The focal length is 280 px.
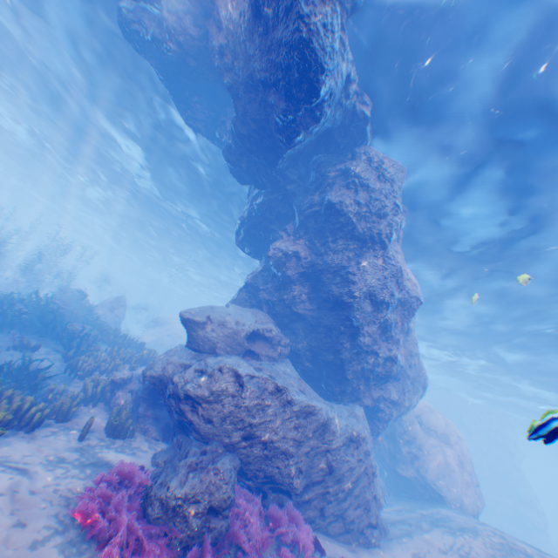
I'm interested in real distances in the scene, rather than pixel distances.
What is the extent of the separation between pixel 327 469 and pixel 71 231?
6178 cm

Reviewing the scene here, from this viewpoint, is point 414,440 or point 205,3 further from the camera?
point 414,440

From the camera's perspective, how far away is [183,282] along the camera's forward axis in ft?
167

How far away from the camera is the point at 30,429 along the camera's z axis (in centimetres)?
652

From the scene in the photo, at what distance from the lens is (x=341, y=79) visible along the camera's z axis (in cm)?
761

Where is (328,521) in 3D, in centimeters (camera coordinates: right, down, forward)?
(143, 706, 812)

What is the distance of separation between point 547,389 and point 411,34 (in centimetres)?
3079

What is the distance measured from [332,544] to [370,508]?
1.65 m

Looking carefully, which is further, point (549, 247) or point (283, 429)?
point (549, 247)

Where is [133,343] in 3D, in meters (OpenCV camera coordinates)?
(-8.68, 3.83, 16.69)

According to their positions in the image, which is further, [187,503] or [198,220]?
[198,220]

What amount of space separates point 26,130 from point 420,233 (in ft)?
100

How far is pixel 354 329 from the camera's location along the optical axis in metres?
9.69

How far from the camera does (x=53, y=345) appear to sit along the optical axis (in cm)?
1155

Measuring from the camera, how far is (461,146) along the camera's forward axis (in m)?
9.59

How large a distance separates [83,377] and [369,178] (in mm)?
12786

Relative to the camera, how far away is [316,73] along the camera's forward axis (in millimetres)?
6402

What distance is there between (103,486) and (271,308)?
7.53m

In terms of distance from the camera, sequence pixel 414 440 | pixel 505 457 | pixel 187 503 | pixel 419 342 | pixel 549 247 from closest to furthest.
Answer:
pixel 187 503 → pixel 549 247 → pixel 414 440 → pixel 419 342 → pixel 505 457

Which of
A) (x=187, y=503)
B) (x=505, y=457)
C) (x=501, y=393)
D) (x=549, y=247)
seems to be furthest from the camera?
(x=505, y=457)

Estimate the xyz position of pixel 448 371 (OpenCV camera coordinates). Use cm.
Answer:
(1932, 1058, 3178)

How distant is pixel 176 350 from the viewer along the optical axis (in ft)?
30.5

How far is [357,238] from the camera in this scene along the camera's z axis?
1005cm
